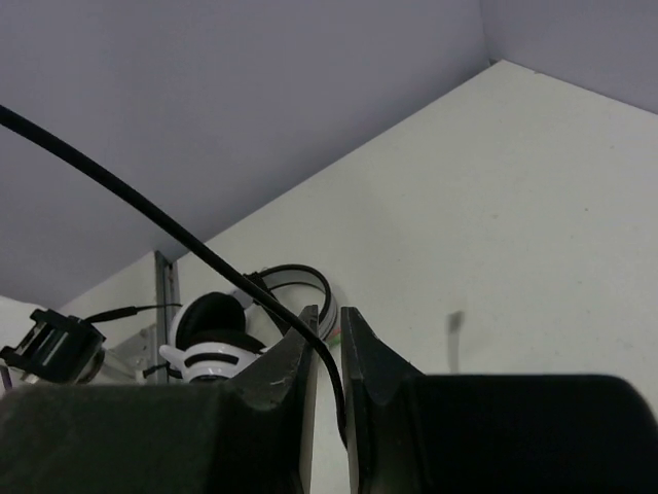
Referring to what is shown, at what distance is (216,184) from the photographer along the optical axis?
2.350ft

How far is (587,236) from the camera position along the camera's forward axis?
43.0cm

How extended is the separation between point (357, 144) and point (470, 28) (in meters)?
0.28

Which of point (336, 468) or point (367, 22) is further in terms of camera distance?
point (367, 22)

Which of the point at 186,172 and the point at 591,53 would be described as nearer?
the point at 591,53

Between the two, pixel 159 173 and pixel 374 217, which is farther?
pixel 159 173

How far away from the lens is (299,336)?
113 mm

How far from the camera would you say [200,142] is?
2.177 feet

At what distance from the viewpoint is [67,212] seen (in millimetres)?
660

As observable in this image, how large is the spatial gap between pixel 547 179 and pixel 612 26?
202 mm

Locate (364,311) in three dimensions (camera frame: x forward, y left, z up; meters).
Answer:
(0.487, -0.036, -0.074)

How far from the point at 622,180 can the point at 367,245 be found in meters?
0.31

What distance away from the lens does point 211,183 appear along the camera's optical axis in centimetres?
71.1

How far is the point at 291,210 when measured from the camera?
0.68 metres

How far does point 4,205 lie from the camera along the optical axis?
0.62 metres

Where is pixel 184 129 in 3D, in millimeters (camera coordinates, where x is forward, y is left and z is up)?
(642, 239, 193)

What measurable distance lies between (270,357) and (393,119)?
73.3 centimetres

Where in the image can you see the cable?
(158,216)
